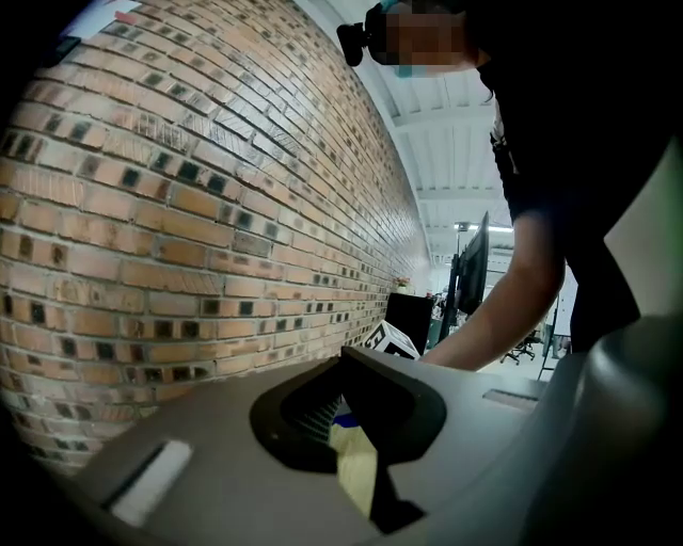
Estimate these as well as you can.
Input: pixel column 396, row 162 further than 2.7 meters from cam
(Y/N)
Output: N.
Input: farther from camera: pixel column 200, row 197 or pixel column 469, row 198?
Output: pixel column 469, row 198
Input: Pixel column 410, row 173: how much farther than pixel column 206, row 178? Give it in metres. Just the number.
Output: 1.621
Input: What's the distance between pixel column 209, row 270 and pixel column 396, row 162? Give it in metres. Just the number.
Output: 1.794
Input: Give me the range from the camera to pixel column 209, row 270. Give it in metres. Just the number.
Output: 0.331
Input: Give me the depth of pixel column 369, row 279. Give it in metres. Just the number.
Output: 1.135
